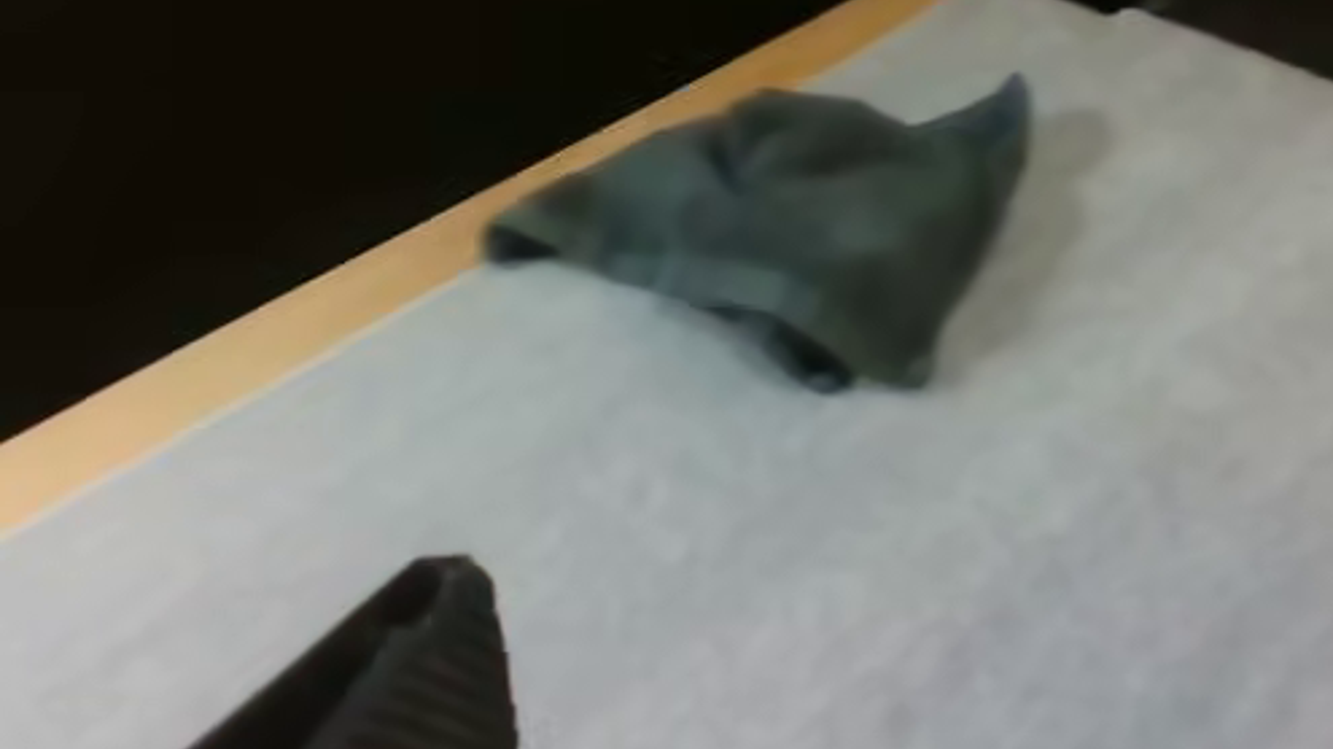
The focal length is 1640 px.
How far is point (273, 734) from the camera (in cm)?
7.7
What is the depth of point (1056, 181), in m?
0.701
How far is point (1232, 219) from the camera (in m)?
0.674
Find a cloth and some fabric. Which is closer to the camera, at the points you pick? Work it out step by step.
Cloth: at (828, 222), depth ≈ 61.5 cm
Fabric: at (1091, 599), depth ≈ 52.3 cm
Compare the depths: 52.3 < 61.5
Answer: fabric
